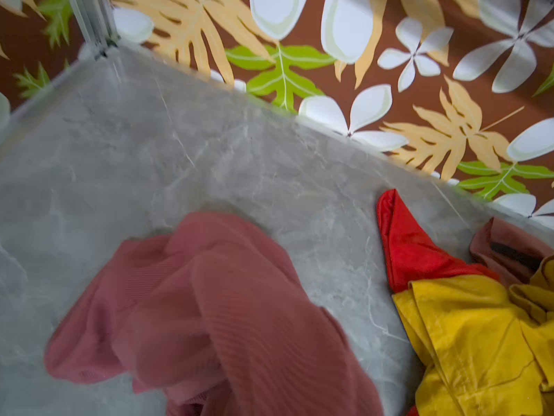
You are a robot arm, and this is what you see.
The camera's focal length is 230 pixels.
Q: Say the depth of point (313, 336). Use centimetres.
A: 10.9 cm
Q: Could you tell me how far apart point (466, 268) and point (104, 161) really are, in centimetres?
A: 48.6 cm
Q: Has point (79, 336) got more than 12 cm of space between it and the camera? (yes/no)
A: Yes
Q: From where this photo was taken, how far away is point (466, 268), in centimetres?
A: 29.4 cm
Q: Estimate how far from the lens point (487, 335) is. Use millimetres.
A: 235 mm
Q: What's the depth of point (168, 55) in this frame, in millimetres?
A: 441 mm
